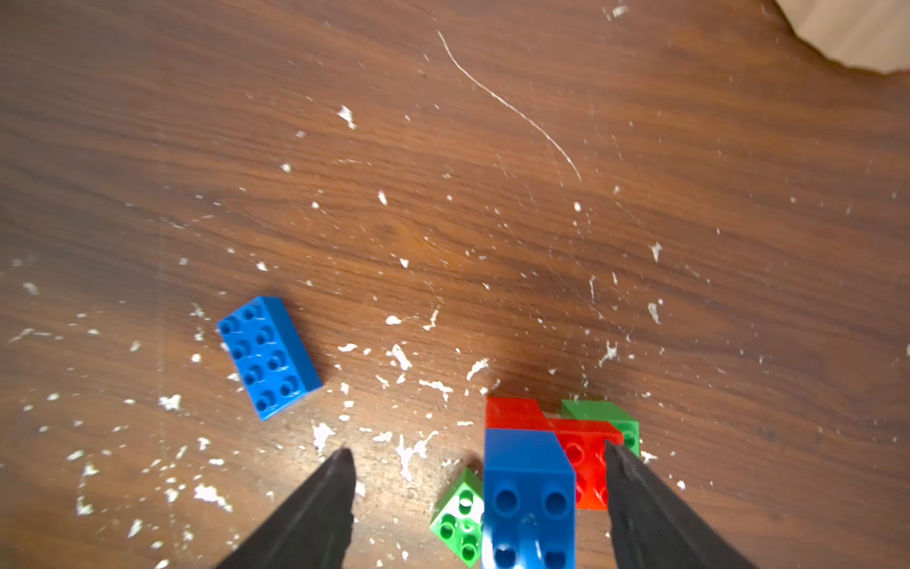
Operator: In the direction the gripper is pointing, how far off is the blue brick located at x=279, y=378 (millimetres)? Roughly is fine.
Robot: 85
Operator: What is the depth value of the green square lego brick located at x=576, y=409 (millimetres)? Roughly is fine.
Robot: 184
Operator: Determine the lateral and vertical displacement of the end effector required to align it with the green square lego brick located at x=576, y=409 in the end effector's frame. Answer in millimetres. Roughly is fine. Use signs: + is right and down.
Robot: 60, 54
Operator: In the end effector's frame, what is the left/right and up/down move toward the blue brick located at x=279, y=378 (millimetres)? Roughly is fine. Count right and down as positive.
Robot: -116, 43
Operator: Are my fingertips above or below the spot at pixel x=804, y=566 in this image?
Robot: above
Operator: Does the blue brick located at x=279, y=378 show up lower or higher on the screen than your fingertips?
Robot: higher
